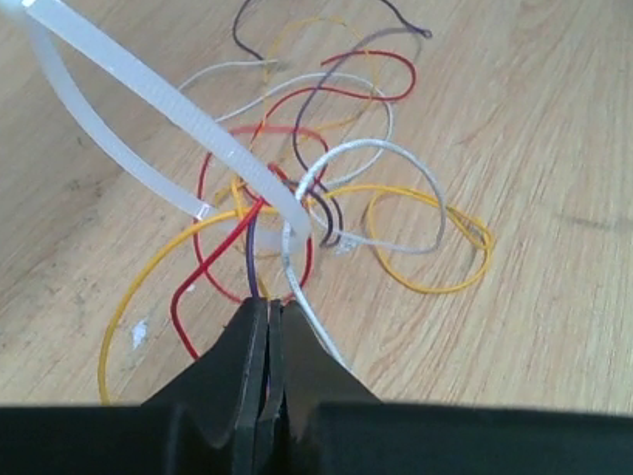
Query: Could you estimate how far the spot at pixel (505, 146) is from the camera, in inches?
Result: From where the picture was taken, the spot at pixel (505, 146) is about 14.0 inches away.
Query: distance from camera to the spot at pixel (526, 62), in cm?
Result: Seen from the camera, the spot at pixel (526, 62) lies at a depth of 40.3 centimeters.
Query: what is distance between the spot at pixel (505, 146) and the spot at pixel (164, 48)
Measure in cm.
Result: A straight line from the spot at pixel (505, 146) to the spot at pixel (164, 48) would be 27.2 centimeters long.
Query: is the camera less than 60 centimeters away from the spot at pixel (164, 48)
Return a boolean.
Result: true
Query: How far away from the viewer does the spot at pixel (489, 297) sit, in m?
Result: The spot at pixel (489, 297) has a depth from the camera of 0.292 meters.
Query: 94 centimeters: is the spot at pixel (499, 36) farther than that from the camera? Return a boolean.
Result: false
